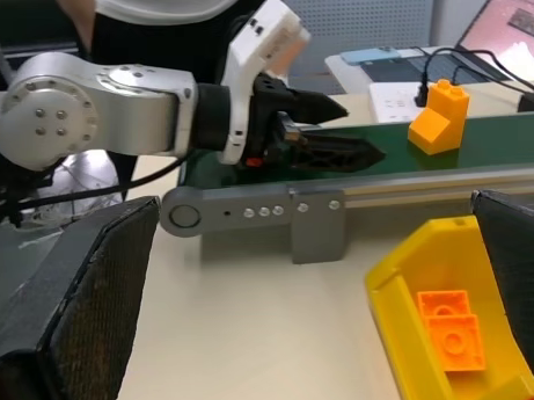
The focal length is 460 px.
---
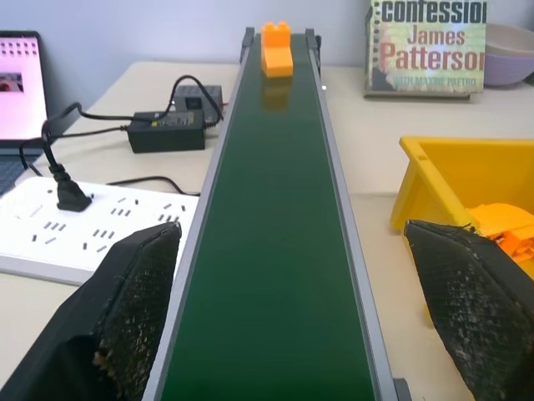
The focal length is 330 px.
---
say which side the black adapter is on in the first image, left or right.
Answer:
right
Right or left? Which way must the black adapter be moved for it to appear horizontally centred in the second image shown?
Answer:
right
